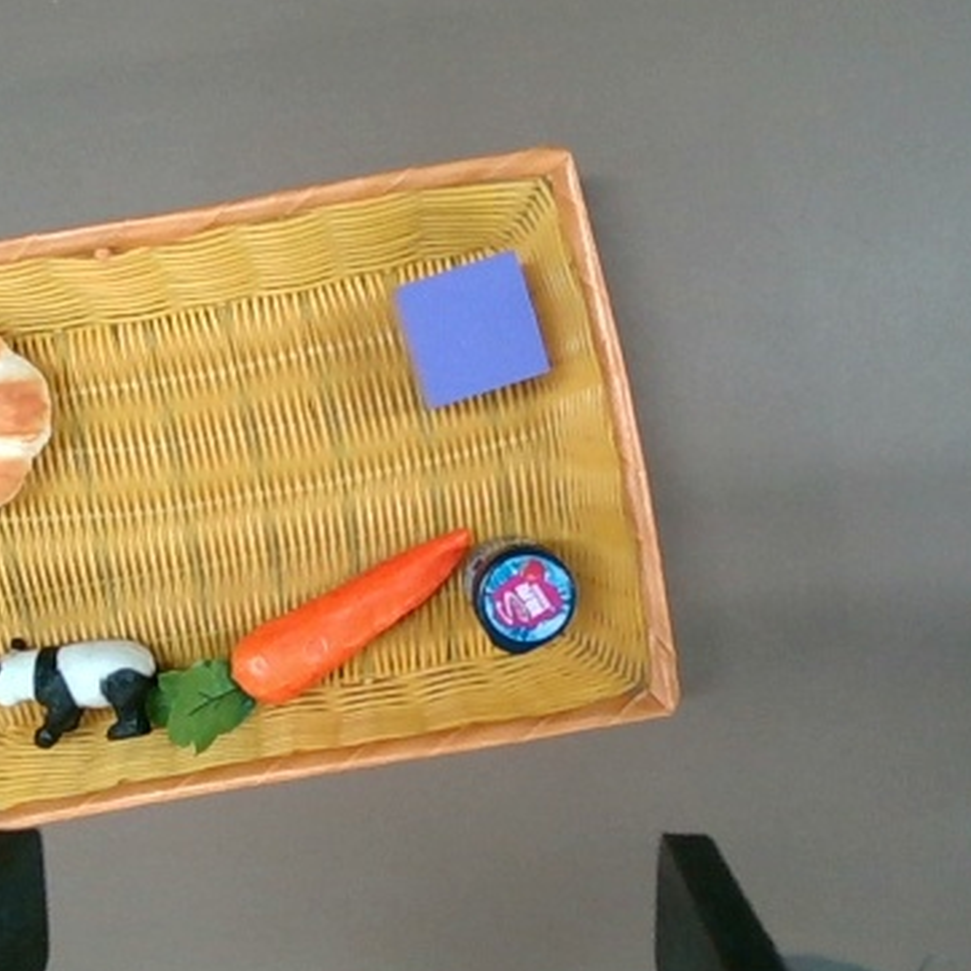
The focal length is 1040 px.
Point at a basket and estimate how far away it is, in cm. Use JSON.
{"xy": [242, 451], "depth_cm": 56.0}
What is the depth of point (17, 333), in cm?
54.8
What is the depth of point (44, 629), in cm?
56.2
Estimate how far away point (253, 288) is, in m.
0.55
